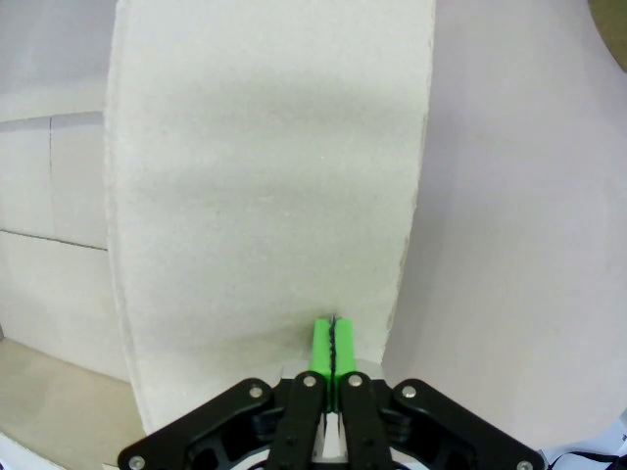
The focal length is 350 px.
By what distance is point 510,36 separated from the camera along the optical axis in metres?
0.169

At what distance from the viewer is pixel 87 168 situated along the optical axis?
0.202 meters

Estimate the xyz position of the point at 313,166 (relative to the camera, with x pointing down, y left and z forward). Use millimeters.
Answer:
(-24, 0, 109)

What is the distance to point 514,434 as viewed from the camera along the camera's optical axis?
0.881 ft

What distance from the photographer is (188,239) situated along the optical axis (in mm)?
113

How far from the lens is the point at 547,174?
0.195 m

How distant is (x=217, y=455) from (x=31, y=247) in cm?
25.7

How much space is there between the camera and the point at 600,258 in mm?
210

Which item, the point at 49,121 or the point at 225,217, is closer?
the point at 225,217

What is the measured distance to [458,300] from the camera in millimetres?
224

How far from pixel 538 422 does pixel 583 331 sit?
10.8 cm

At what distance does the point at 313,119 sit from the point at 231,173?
1.19 inches

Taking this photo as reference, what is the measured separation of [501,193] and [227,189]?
17.5cm

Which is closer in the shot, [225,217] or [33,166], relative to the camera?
[225,217]

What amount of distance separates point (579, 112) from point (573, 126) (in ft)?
0.042

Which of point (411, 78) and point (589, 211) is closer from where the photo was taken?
point (411, 78)

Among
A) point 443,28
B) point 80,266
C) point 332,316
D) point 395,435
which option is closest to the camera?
point 395,435

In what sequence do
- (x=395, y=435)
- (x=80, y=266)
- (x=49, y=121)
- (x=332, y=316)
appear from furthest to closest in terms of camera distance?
(x=80, y=266) → (x=49, y=121) → (x=332, y=316) → (x=395, y=435)

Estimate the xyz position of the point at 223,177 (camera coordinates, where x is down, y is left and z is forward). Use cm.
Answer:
(-2.1, 2.8, 10.6)

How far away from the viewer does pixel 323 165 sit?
109 millimetres

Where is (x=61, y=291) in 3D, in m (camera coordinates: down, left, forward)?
(0.040, 0.208, 0.234)

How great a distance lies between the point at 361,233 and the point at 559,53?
201mm

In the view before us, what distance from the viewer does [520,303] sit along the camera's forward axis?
22.4cm
